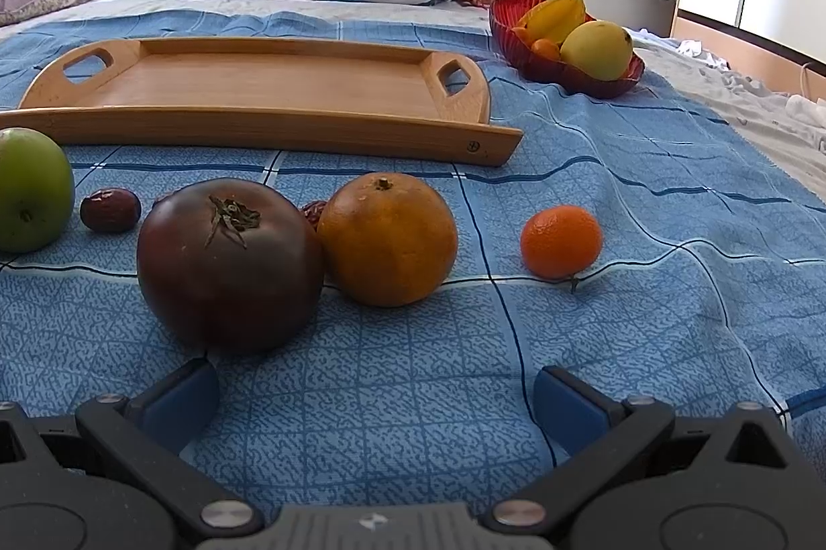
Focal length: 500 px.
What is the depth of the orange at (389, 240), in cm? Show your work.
Real size ≈ 4.9 cm
Edge pixels: (368, 173), (409, 304)
Apparent size = √((409 − 368)² + (304 − 173)²) = 137 px
Distance = focal length × real size ÷ apparent size = 500 × 4.9 ÷ 137 = 17.9 cm
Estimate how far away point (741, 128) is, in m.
0.518
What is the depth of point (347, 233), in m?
0.168
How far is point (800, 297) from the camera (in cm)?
19.2
